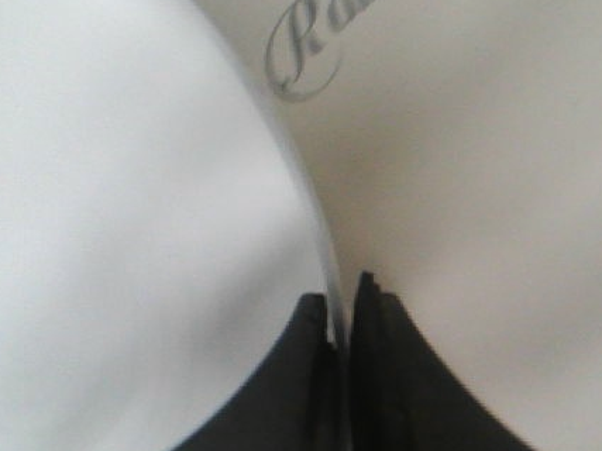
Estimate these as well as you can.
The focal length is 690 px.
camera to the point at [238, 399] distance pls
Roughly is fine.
Roughly 83mm

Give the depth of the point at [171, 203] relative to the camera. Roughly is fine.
Roughly 157mm

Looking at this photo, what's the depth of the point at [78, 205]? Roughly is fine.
Roughly 162mm

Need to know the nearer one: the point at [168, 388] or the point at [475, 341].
The point at [168, 388]

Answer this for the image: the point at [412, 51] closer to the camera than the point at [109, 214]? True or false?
False

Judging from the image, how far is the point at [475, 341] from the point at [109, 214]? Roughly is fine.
Roughly 132mm

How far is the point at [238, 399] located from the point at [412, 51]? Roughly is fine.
Roughly 185mm

